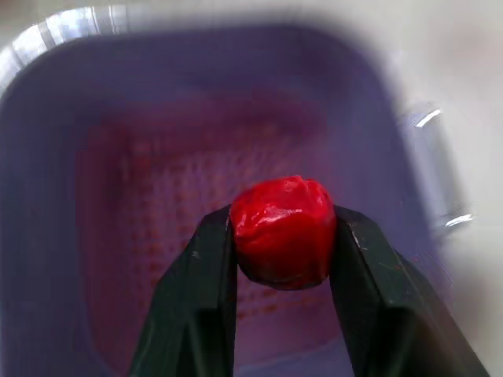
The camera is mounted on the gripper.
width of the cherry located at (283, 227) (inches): 1.0
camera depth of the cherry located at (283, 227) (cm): 7.2
